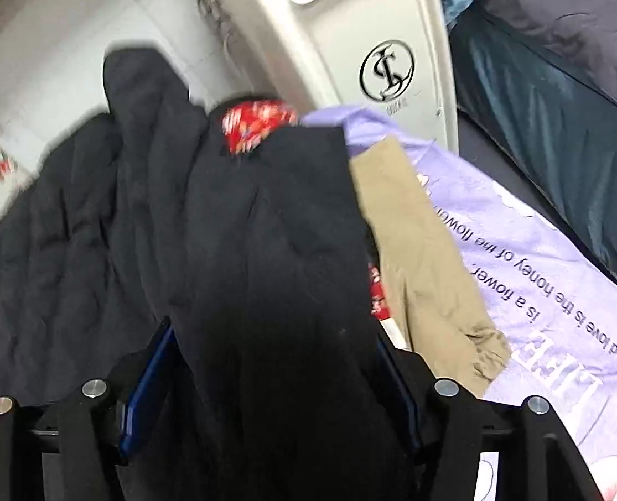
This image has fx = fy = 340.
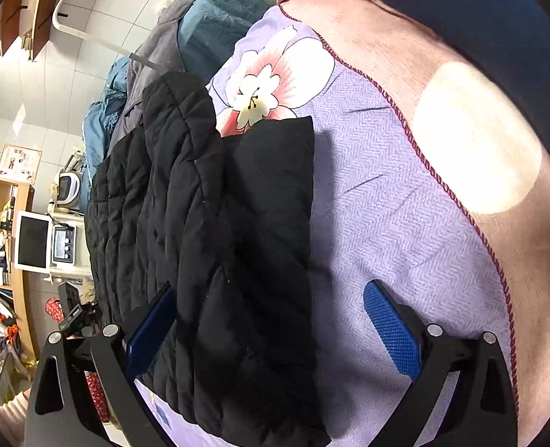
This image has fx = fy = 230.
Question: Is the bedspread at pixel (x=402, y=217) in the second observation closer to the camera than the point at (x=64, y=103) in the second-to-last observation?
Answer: Yes.

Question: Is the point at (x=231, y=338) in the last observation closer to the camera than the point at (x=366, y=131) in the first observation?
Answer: Yes.

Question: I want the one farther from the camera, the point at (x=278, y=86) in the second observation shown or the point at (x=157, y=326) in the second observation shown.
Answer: The point at (x=278, y=86) in the second observation shown.

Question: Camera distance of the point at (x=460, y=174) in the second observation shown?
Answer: 0.074 meters.

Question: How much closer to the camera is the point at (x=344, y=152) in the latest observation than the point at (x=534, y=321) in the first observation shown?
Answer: 0.141 meters.

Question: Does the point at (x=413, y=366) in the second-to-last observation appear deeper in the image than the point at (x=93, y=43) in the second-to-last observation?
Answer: No.

